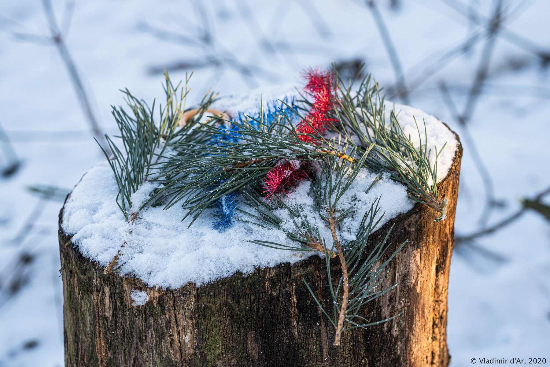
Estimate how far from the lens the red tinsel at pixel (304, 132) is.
The red tinsel at pixel (304, 132) sits about 47.0 centimeters away.
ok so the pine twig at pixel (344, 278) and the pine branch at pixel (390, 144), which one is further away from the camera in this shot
It's the pine branch.
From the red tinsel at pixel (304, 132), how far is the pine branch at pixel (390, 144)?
They're about 6.6 centimeters apart.
